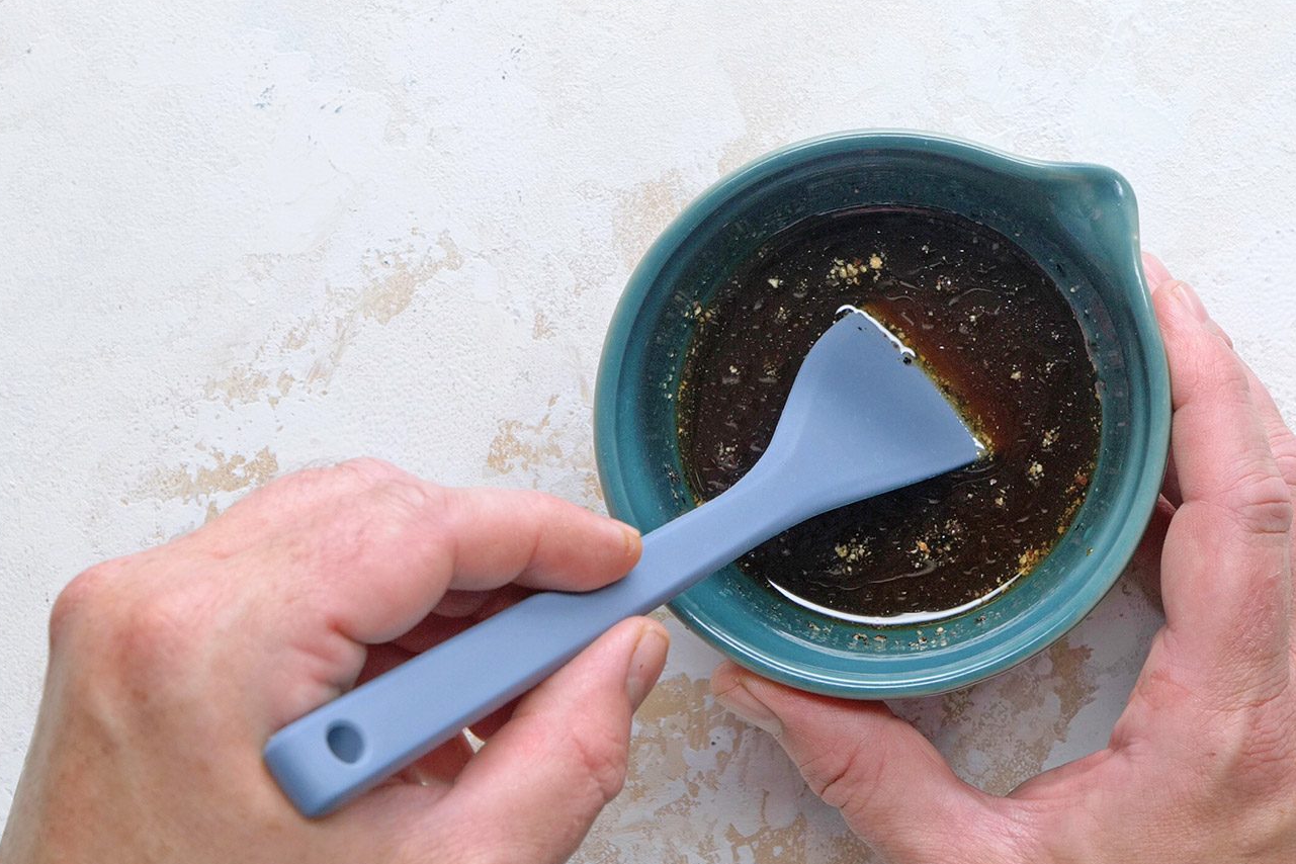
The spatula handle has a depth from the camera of 31.2 centimeters.
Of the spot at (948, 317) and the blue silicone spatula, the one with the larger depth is the spot at (948, 317).
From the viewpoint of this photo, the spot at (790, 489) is 35.4 centimeters away.
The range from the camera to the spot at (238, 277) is 40.2 centimeters.
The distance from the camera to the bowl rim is 35.2 centimeters.
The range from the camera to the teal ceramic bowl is 37.1 centimeters.
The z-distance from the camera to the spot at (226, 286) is 40.2 centimeters.
